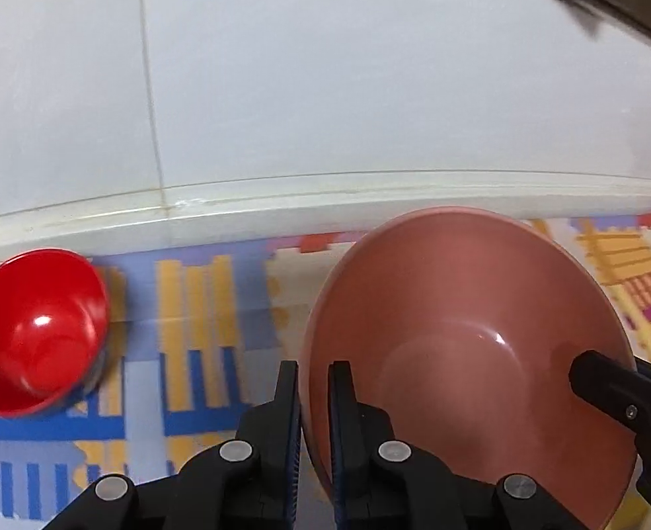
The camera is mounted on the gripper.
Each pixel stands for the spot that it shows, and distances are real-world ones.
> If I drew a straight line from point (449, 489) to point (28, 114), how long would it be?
29.2 centimeters
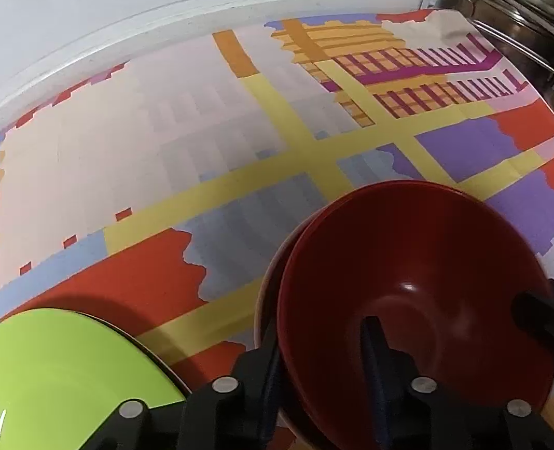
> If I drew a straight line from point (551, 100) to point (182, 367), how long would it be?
54.1 centimeters
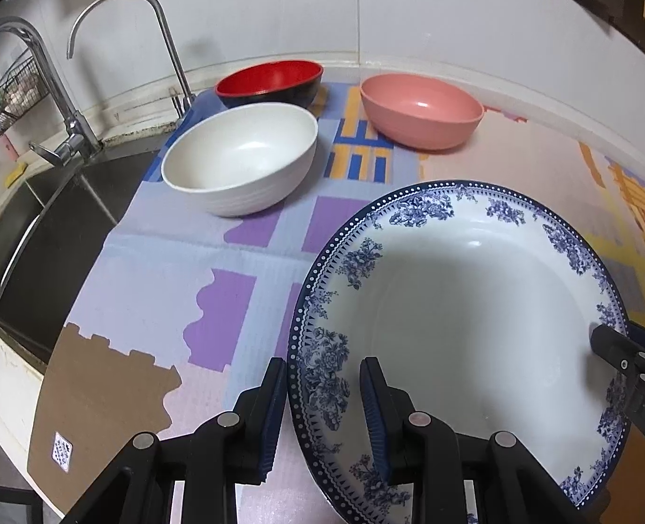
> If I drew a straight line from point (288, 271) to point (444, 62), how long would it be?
35.3 centimeters
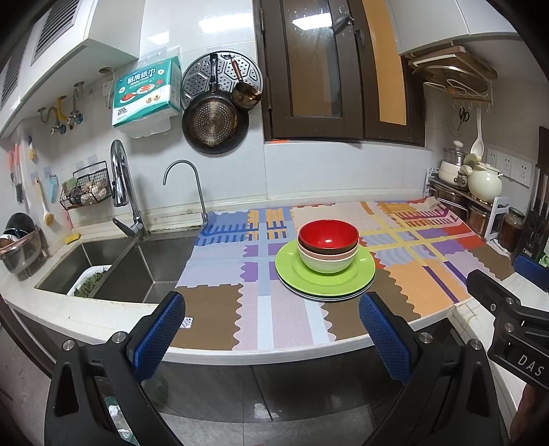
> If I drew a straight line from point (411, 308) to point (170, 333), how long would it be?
39.2 centimeters
